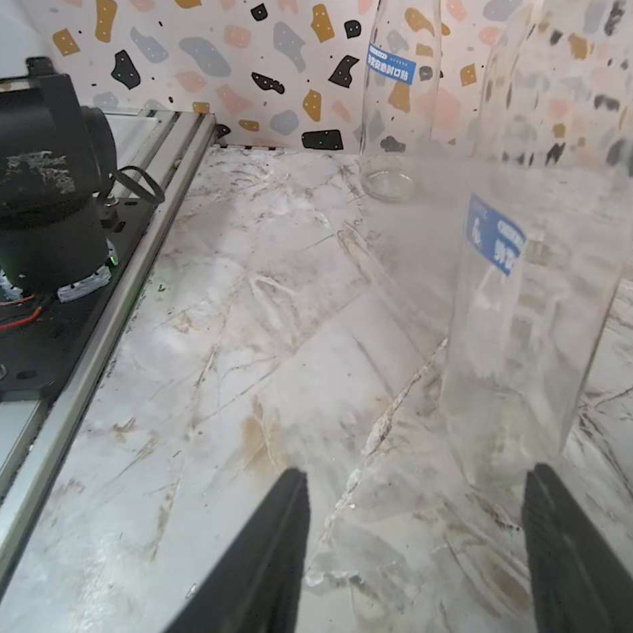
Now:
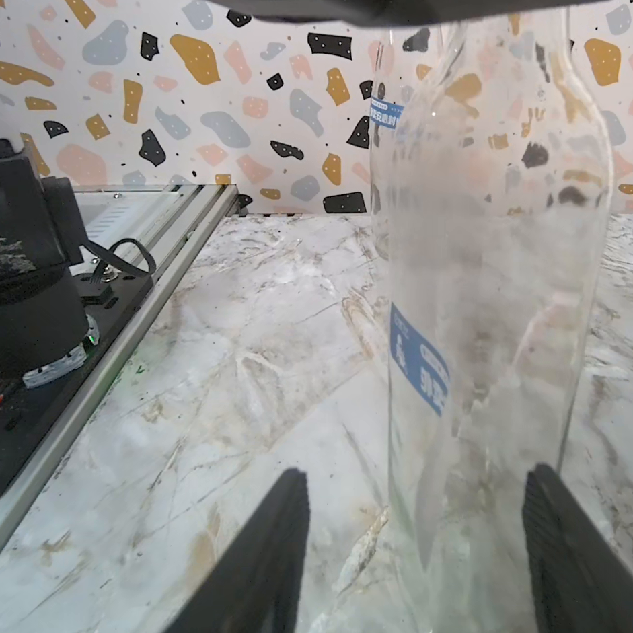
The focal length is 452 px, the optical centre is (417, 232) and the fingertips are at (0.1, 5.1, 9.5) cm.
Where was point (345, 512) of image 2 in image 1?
[364, 401]
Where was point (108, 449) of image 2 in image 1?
[150, 354]
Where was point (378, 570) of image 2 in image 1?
[395, 440]
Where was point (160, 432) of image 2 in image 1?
[194, 340]
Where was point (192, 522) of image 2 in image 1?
[239, 409]
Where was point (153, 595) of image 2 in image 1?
[219, 461]
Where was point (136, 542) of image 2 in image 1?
[195, 424]
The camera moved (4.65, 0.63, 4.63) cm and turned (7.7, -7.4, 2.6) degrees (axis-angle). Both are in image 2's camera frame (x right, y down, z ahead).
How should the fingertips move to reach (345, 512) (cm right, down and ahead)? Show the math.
Same point in image 1: (364, 401)
Lens distortion: small
Corrected for the turn = (364, 401) rotated by (-7.7, 7.4, -2.6) degrees = (431, 474)
Disparity in x = 431 - 345 = 86 px
Pixels from centre = 431 - 417 = 14 px
Depth = (focal length × move right - pixels from centre × move ahead) / disparity = (452 × 4.65 - 14 × 4.63) / 86 = (2101.8 - 64.82) / 86 = 2036.98 / 86 = 23.7 cm
Right of the camera ≈ -3.8 cm
Down from the camera ≈ 13.7 cm
Offset = (right, down, depth) - fingertips = (-3.8, 13.7, 23.7) - (0.1, 5.1, 9.5) = (-3.9, 8.6, 14.2) cm
Between the fingers? no
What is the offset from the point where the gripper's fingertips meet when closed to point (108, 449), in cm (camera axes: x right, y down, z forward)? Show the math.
Same point in image 1: (150, 354)
Lens distortion: small
Corrected for the turn = (150, 354) rotated by (-7.7, 7.4, -2.6) degrees = (220, 422)
Disparity in x = 220 - 108 = 112 px
Pixels from centre = 220 - 417 = -197 px
Depth = (focal length × move right - pixels from centre × move ahead) / disparity = (452 × 4.65 - (-197) × 4.63) / 112 = (2101.8 - (-912.11)) / 112 = 3013.91 / 112 = 26.9 cm
Right of the camera ≈ -18.4 cm
Down from the camera ≈ 12.1 cm
Offset = (right, down, depth) - fingertips = (-18.4, 12.1, 26.9) - (0.1, 5.1, 9.5) = (-18.5, 7.0, 17.4) cm
Between the fingers? no
